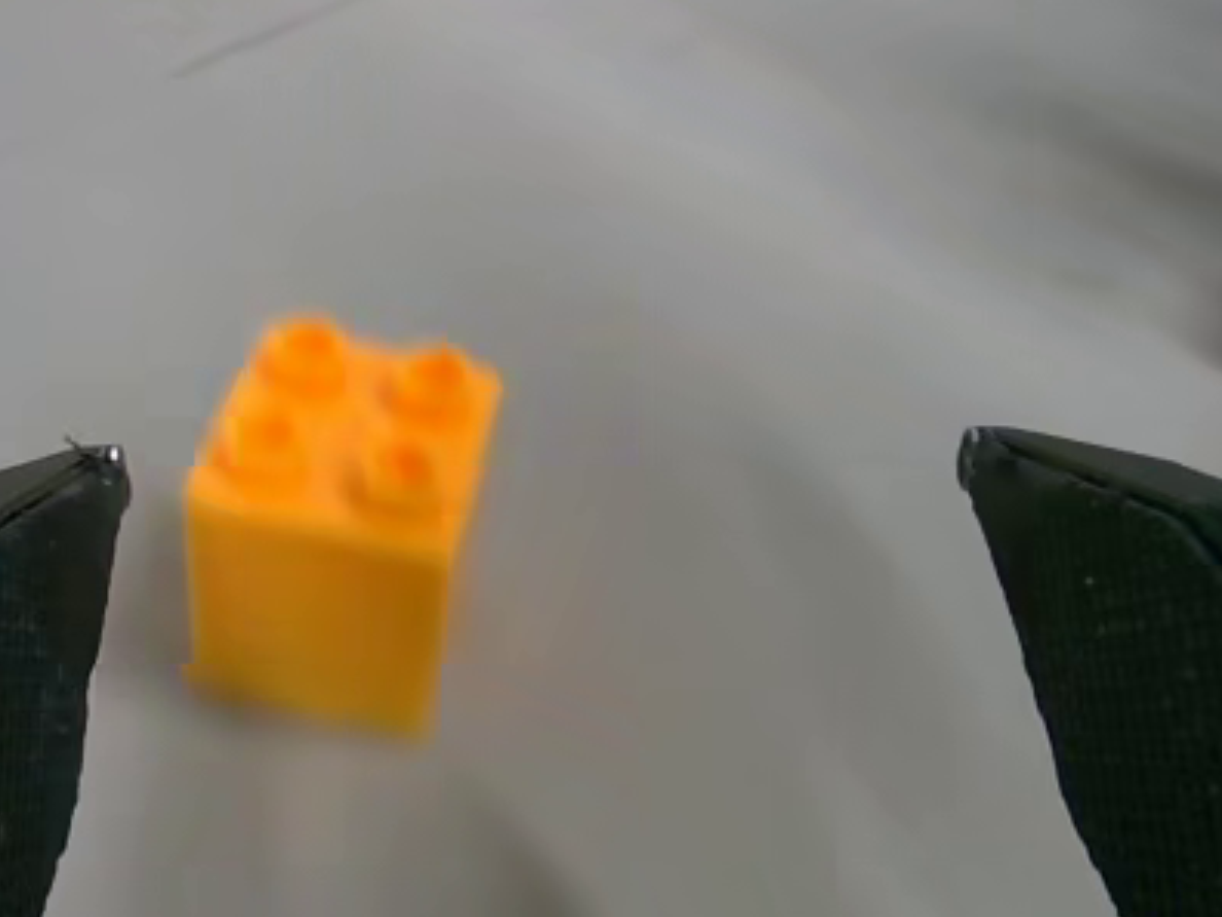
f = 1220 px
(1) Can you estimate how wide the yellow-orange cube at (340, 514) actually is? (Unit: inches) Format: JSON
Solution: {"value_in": 1.2}
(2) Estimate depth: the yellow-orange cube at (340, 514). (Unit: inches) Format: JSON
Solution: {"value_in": 5.2}
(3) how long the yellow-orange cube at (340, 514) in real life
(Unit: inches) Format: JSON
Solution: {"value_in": 1.8}
